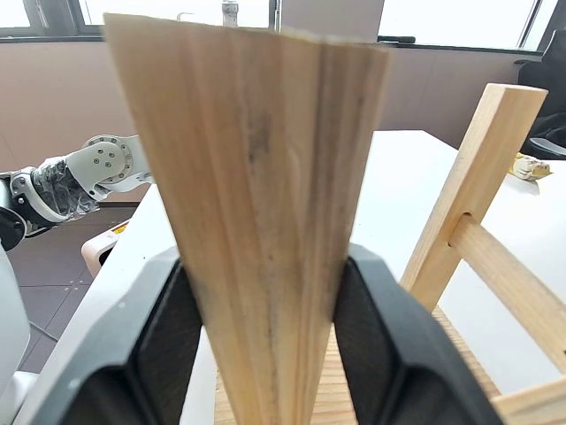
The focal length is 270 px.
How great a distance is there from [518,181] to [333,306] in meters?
0.748

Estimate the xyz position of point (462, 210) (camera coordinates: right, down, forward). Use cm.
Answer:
(13.9, -1.4, 19.8)

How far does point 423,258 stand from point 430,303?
0.171 ft

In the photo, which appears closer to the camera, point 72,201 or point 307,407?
point 307,407

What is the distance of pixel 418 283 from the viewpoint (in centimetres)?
23.3

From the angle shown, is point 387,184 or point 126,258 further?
point 387,184

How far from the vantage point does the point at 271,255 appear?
6.7 centimetres

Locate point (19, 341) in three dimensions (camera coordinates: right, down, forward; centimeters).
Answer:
(-21.3, 9.4, 22.0)

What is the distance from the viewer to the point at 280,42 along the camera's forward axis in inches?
1.76

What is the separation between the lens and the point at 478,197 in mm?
193

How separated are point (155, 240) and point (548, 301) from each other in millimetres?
419

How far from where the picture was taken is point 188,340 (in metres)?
0.076

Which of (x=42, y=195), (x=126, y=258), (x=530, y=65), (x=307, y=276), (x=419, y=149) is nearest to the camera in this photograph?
(x=307, y=276)

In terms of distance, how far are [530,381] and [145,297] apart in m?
0.358

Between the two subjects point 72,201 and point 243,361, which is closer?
point 243,361

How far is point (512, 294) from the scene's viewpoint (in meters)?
0.162

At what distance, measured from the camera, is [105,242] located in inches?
39.86

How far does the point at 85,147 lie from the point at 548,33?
2139mm

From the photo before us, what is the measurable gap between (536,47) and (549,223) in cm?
160.3

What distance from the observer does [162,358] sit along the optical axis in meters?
0.062

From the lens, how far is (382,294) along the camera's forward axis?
0.210ft

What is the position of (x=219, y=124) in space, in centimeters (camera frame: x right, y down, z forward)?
(-1.0, -2.0, 5.1)

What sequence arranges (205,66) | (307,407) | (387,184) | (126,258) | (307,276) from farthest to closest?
(387,184) > (126,258) > (307,407) > (307,276) > (205,66)
